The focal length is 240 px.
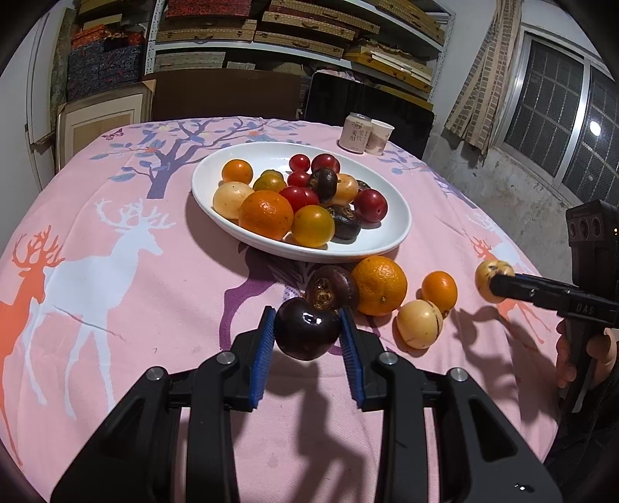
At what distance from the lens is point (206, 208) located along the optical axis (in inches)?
7.21

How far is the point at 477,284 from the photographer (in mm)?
171

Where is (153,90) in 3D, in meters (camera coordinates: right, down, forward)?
(-0.781, -0.841, 0.804)

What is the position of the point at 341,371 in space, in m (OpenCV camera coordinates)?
(0.023, 0.078, 0.146)

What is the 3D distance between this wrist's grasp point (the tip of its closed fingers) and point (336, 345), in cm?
4.7

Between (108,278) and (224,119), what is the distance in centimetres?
52.9

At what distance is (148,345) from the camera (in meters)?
0.12

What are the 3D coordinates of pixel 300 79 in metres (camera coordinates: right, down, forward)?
(-0.032, -1.004, 1.093)

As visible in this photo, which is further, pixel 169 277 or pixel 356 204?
pixel 356 204

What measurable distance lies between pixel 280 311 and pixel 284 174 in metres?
0.25

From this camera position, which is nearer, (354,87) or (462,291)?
(462,291)

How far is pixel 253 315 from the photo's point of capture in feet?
0.54

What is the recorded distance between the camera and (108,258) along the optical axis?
15.2cm

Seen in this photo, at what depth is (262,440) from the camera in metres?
0.10

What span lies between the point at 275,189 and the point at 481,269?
21.1cm

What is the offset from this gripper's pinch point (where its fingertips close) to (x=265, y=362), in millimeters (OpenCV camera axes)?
(-16, 9, -42)

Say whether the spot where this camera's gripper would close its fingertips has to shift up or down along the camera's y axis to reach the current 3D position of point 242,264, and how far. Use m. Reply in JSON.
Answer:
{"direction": "up", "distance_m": 0.027}

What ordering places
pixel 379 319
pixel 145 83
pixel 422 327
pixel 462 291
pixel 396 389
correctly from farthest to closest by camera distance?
pixel 145 83 > pixel 462 291 > pixel 379 319 > pixel 422 327 > pixel 396 389

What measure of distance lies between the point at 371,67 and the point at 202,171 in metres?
1.46

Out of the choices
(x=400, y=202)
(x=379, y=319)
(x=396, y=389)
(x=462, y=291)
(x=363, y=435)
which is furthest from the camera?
(x=400, y=202)

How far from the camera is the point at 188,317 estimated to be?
147 mm

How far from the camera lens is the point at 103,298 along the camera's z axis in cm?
13.0

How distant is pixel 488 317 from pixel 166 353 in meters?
0.30

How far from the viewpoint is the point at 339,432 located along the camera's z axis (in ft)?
0.37

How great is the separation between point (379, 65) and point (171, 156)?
1.45m

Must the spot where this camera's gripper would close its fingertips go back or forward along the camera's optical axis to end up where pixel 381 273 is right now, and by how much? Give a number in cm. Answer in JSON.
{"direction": "forward", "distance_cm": 3.7}

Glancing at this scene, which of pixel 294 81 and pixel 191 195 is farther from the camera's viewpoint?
pixel 294 81
